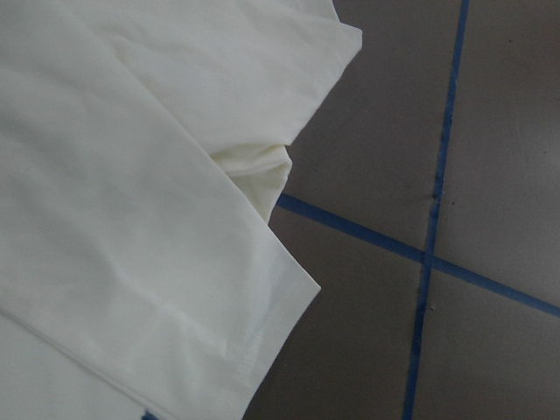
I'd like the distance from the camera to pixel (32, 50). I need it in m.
0.207 m.
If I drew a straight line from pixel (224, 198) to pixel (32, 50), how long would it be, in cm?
12.5 cm.
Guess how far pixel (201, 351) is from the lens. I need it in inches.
9.0 in.
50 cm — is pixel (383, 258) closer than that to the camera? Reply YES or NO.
YES.
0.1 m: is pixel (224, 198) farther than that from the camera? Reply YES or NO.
YES.
